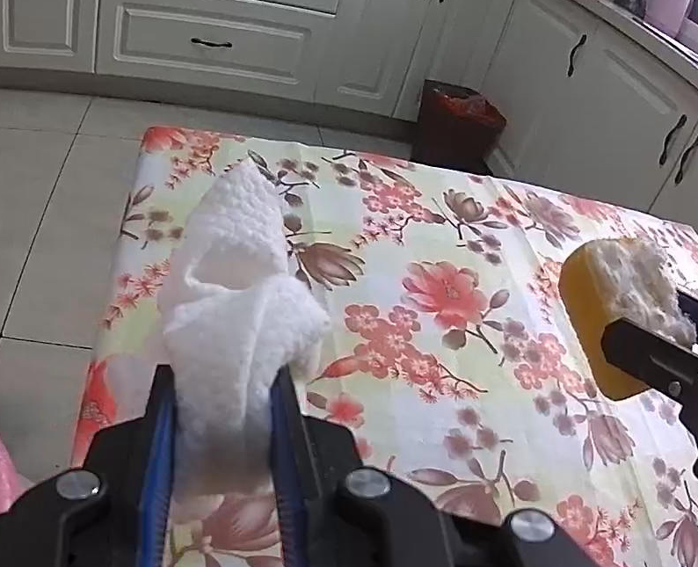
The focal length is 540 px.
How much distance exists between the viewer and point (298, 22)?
155.8cm

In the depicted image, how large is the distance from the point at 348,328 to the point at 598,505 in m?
0.23

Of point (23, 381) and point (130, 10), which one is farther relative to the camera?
point (130, 10)

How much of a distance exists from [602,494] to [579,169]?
3.949 ft

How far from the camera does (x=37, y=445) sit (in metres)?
0.80

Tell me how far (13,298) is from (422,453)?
99.2 cm

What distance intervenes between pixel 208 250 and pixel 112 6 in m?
1.64

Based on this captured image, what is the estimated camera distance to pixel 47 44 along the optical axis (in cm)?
141.1

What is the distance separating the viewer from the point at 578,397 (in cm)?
40.1

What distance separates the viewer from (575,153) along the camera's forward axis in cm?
138.0

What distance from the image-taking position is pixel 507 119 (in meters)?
1.70

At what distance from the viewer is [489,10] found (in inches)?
64.32

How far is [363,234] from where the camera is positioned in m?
0.46

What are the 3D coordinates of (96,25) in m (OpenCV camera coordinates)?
(-0.754, -0.810, 1.413)

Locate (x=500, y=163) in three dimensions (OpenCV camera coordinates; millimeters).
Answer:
(519, -385, 1741)

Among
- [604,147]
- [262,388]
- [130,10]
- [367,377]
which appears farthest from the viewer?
[130,10]

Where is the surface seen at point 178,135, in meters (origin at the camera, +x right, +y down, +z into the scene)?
(-0.158, -0.141, 0.482)

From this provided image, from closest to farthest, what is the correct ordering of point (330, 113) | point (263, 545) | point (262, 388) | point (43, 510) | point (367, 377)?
point (43, 510), point (262, 388), point (263, 545), point (367, 377), point (330, 113)

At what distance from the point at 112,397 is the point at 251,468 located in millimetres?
210

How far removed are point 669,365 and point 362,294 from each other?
25.8cm

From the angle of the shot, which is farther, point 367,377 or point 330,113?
point 330,113

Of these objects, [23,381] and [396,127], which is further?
[396,127]

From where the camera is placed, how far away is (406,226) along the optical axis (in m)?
0.49
